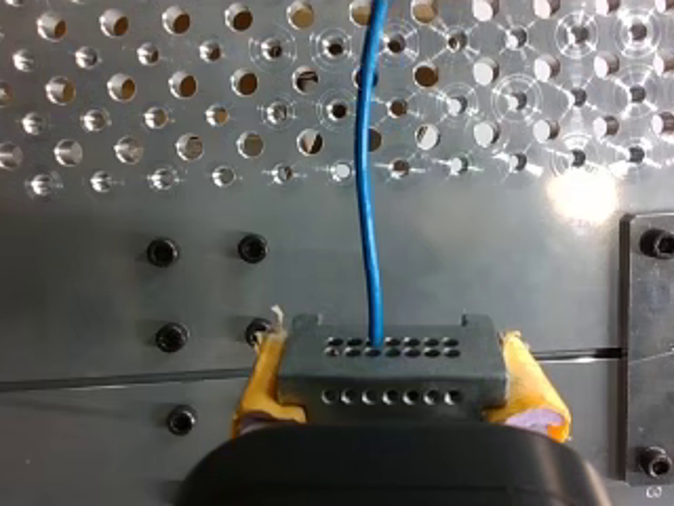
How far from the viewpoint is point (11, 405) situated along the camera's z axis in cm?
23.4

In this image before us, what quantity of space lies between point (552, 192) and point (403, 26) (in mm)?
75

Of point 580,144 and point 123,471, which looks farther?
point 123,471

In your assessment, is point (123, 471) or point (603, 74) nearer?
point (603, 74)

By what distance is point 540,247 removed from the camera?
0.717 feet

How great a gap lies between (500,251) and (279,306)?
0.263ft

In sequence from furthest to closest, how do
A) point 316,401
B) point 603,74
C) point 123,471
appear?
point 123,471
point 603,74
point 316,401

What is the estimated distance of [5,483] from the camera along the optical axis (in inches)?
9.37

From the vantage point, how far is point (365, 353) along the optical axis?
12.4 centimetres

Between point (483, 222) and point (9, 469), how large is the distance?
0.630ft

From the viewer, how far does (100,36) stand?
21.3 centimetres

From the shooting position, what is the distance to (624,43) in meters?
0.21

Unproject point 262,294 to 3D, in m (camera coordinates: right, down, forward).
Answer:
(-0.026, 0.014, 0.224)

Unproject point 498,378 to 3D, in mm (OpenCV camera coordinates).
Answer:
(30, 23, 115)

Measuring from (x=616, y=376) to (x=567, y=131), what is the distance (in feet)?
0.30

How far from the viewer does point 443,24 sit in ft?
0.68

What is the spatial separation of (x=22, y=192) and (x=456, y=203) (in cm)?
14.6

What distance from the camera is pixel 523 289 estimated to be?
8.70 inches

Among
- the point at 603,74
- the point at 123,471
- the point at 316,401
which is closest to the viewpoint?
the point at 316,401

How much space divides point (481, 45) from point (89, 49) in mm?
127

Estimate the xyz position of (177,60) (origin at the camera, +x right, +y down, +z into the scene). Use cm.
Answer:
(-5.1, -6.3, 21.3)

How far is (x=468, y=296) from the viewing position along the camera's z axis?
222mm

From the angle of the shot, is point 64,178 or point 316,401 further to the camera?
point 64,178
